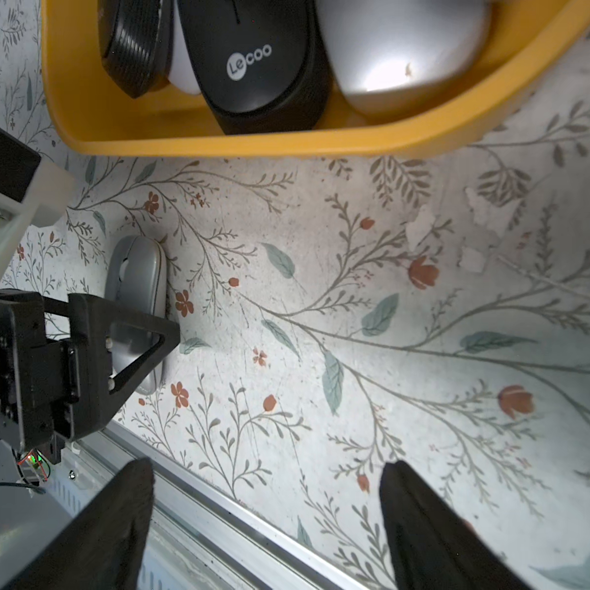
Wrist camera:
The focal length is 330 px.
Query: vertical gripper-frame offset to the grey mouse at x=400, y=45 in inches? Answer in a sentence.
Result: It's 4.2 in up.
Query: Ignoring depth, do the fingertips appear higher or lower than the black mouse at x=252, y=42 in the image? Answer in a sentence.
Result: The fingertips are lower in the image.
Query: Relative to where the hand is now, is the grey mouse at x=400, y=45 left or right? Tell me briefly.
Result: Going by the photo, right.
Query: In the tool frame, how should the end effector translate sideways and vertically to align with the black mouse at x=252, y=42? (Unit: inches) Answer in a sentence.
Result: It's 0.3 in left and 4.4 in up in the gripper's frame.
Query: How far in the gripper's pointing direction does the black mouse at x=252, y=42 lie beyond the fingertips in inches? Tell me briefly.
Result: Close to 4.1 in.
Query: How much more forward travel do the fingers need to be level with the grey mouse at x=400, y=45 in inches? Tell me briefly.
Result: 3.2 in from the fingertips.
